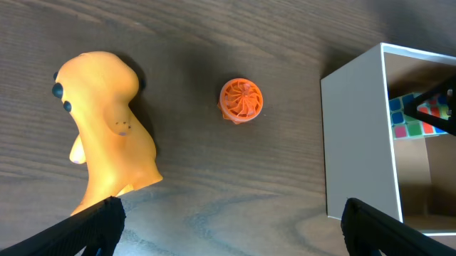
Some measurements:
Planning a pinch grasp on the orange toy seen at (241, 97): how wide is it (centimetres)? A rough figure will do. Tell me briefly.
The orange toy seen at (241, 97) is roughly 5 centimetres across.
